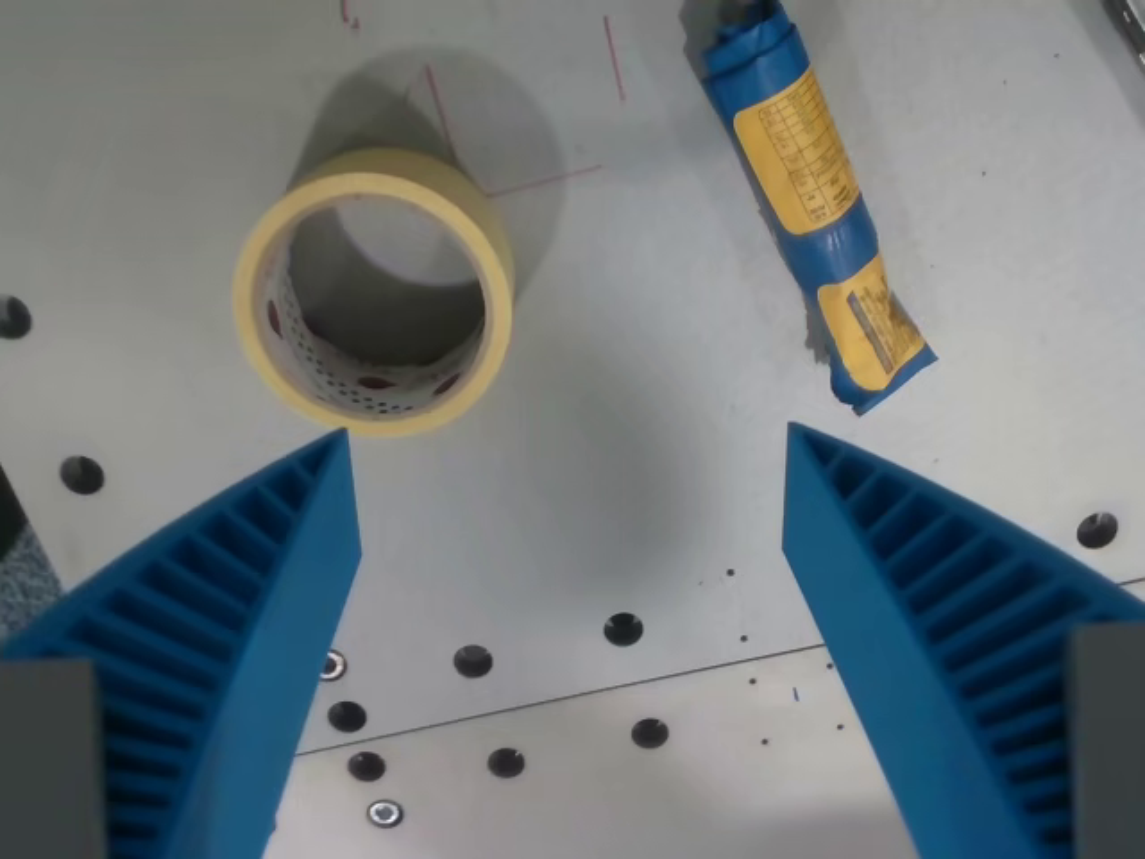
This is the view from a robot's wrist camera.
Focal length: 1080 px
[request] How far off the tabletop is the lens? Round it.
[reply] about 41 centimetres
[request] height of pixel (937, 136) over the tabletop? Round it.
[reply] about 0 centimetres
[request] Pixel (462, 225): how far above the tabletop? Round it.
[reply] about 5 centimetres
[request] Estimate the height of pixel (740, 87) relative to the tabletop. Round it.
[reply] about 3 centimetres
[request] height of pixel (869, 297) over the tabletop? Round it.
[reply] about 3 centimetres
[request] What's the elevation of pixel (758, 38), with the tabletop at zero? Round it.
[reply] about 3 centimetres
